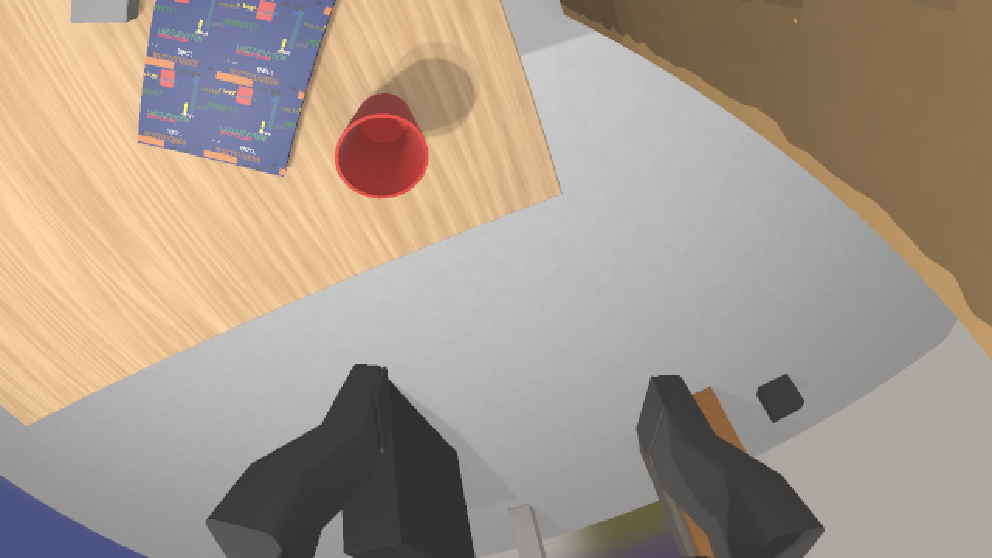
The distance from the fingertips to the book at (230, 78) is sixteen inches.
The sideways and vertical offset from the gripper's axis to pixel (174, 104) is twelve inches to the left and four inches up.
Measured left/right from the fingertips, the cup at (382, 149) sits five inches to the left.
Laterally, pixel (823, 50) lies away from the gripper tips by twelve inches to the right.
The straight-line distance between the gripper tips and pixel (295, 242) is seventeen inches.
